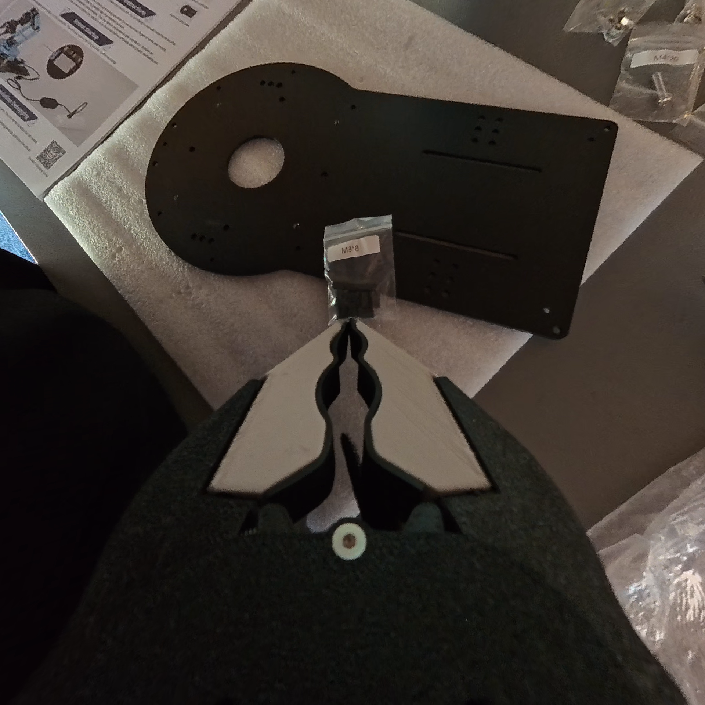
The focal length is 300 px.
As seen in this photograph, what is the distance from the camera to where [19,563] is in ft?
0.352

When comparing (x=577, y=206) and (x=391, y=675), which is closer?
(x=391, y=675)

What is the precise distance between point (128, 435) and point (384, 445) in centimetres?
15.0

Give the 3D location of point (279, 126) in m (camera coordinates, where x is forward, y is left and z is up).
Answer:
(0.199, 0.049, 0.152)

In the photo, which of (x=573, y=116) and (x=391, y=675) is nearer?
(x=391, y=675)

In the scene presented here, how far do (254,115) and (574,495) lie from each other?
0.967ft

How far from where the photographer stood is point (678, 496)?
0.131 metres

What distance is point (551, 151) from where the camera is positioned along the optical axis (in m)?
0.167

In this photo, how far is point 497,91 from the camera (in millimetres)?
183

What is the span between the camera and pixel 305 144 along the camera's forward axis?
193 mm

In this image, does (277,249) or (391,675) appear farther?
(277,249)

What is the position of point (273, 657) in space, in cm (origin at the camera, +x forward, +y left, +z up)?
(4.0, 1.1, -4.1)

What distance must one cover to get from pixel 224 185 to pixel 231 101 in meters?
0.069

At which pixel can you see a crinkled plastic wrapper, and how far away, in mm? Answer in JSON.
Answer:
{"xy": [656, 565], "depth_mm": 125}

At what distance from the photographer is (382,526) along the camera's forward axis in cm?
14.7

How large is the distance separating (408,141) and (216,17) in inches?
8.13

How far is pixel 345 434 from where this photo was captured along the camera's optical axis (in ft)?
0.513

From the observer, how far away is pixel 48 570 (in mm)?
114
